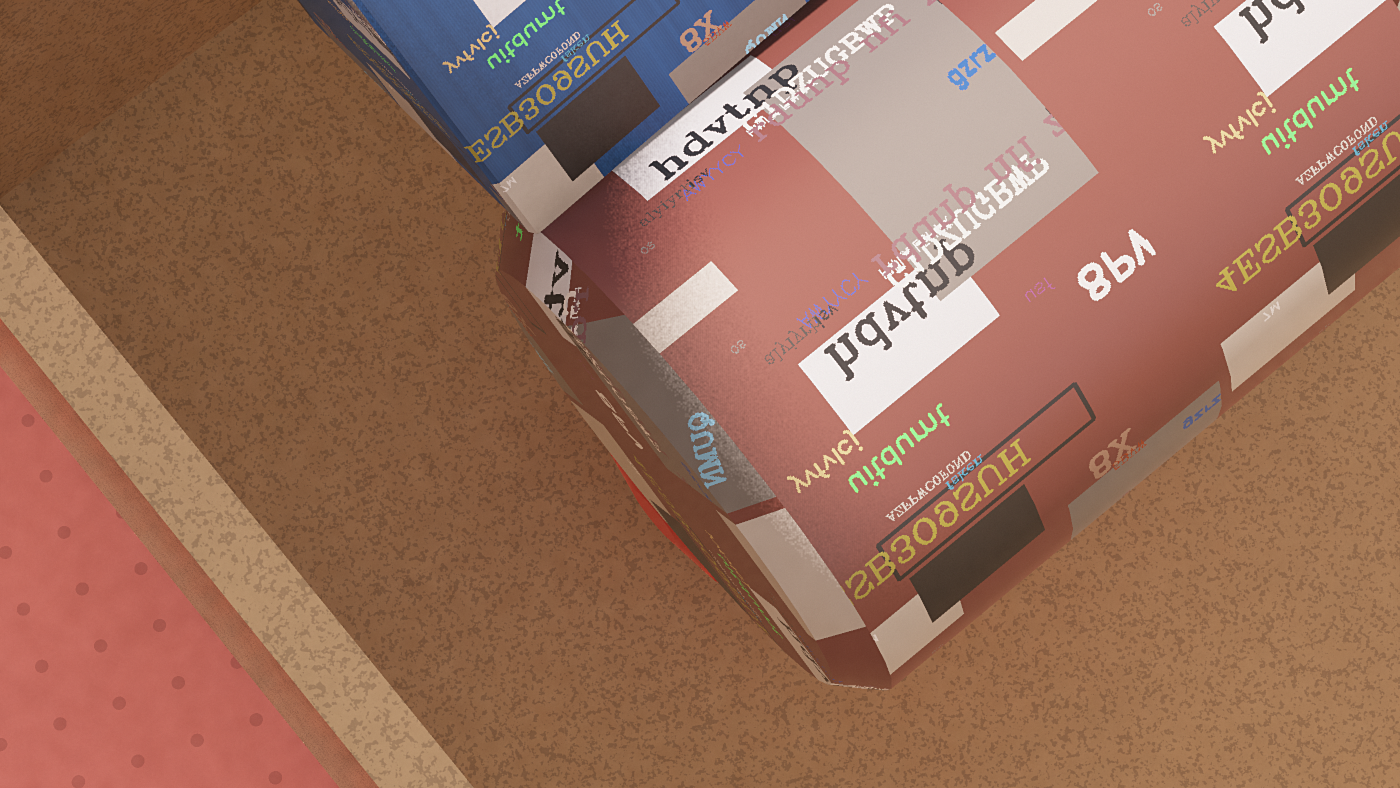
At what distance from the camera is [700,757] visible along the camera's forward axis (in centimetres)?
66.4

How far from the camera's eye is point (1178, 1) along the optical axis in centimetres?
51.8

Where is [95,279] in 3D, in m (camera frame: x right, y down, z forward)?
(-0.110, -0.021, 0.686)

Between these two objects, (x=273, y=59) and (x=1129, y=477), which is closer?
(x=1129, y=477)

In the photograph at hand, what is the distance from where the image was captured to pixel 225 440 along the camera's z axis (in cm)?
67.8

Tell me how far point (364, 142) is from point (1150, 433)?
208 millimetres

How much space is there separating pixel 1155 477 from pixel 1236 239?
158 millimetres

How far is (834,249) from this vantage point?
512 mm

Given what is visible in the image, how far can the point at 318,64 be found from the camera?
0.696m

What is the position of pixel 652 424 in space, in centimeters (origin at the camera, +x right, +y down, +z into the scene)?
(-0.6, 0.4, 51.6)

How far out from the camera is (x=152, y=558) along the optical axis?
0.676 meters

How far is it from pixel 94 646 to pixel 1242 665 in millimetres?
203

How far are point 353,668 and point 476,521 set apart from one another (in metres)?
0.177

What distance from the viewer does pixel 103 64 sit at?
0.672 meters

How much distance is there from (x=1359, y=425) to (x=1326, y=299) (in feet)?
0.465

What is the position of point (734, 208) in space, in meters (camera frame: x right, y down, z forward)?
(0.005, -0.025, 0.516)

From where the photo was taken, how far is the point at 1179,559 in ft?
2.208

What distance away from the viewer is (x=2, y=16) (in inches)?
24.65

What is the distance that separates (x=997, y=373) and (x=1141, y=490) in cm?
16.7

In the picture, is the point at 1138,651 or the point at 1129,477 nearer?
the point at 1129,477
